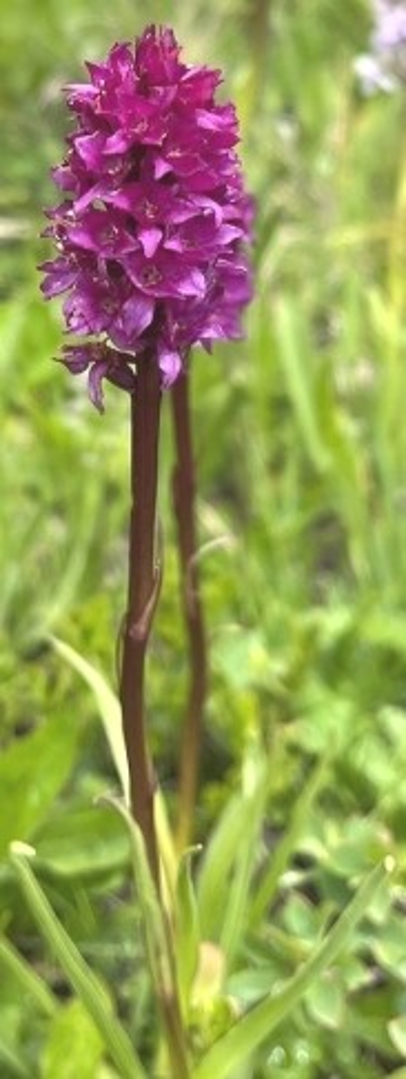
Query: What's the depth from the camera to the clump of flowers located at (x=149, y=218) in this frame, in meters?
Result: 0.304 meters
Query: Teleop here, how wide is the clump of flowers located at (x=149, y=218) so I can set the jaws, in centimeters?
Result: 2.3 centimeters
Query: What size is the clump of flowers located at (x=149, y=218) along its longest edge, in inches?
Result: 1.6 inches
